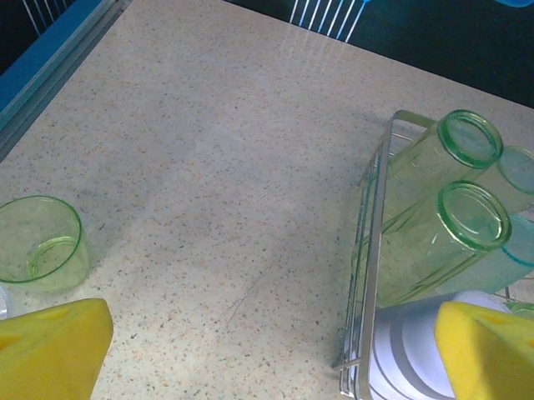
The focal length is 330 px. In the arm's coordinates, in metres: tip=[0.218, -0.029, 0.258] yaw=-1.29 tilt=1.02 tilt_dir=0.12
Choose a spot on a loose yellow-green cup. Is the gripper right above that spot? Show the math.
Loose yellow-green cup: at (42, 243)
Spot straight below the gripper: (206, 364)
Error right in the image ≈ -0.173 m
Error up in the image ≈ 0.104 m
Image right, in the arm's axes = (cos(yaw), sin(yaw)) = (cos(-1.29), sin(-1.29)) = (0.277, -0.961)
Image up, in the arm's axes = (-sin(yaw), cos(yaw)) = (0.961, 0.277)
Move = error right * image right + error up * image up = -0.173 * (0.277, -0.961) + 0.104 * (0.961, 0.277) = (0.052, 0.195) m
Goal = tip + move = (0.218, -0.029) + (0.052, 0.195) = (0.270, 0.166) m
Distance to move = sqrt(0.052^2 + 0.195^2) = 0.202 m
Lined up (within 0.02 m)? 0.202 >= 0.02, so no
